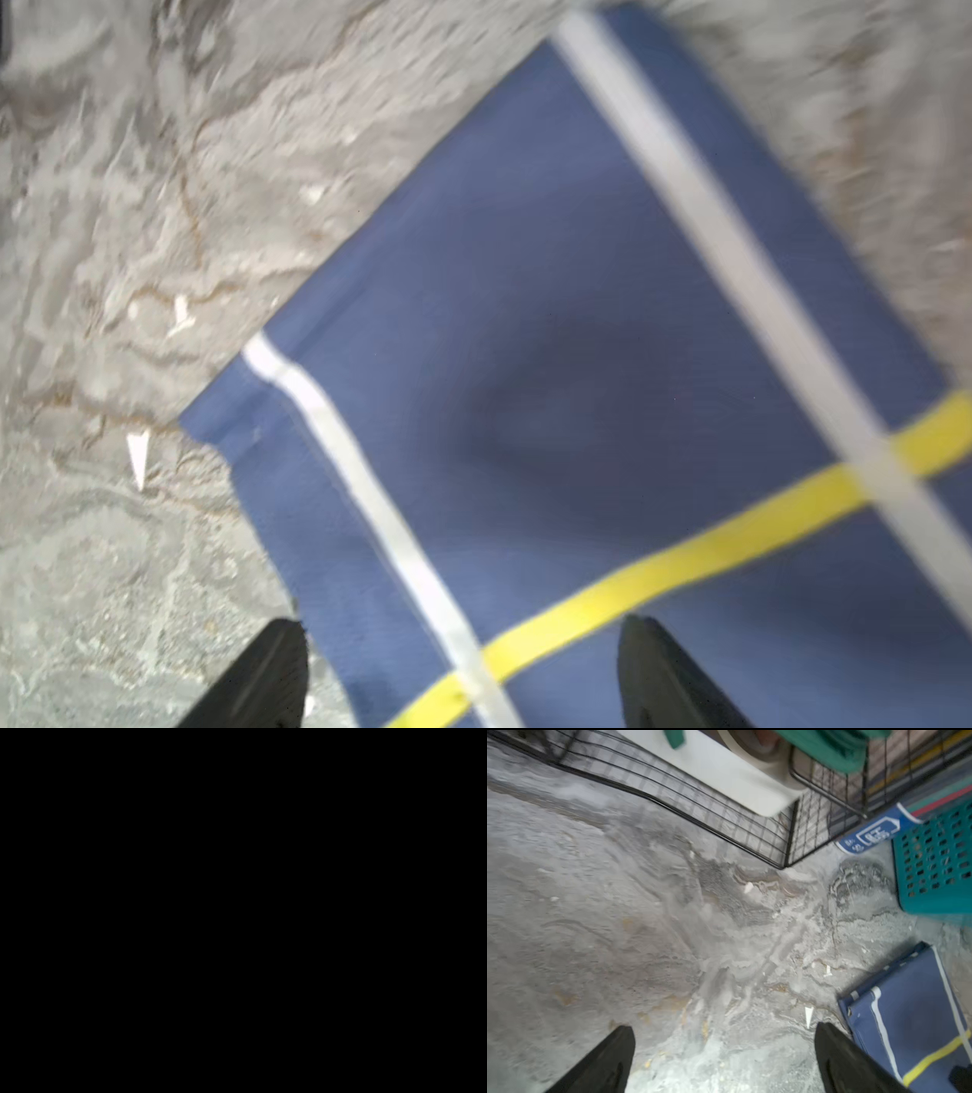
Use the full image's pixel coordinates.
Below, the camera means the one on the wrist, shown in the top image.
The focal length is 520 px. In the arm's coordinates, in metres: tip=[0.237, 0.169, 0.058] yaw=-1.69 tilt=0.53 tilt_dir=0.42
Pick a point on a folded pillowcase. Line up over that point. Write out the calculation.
Folded pillowcase: pixel (637, 376)
Where the gripper would land: (530, 548)
Error right in the picture ≈ 0.028 m
Error up in the picture ≈ 0.045 m
Picture right, in the arm's axes = (cos(yaw), sin(yaw)) = (cos(-1.69), sin(-1.69)) = (-0.119, -0.993)
Picture up, in the arm's axes = (-sin(yaw), cos(yaw)) = (0.993, -0.119)
Move = error right * picture right + error up * picture up = 0.028 * (-0.119, -0.993) + 0.045 * (0.993, -0.119) = (0.041, -0.033) m
Goal = tip + move = (0.237, 0.169) + (0.041, -0.033) = (0.278, 0.136) m
Distance to move = sqrt(0.041^2 + (-0.033)^2) = 0.053 m
Already lined up (within 0.02 m)? 0.053 >= 0.02, so no
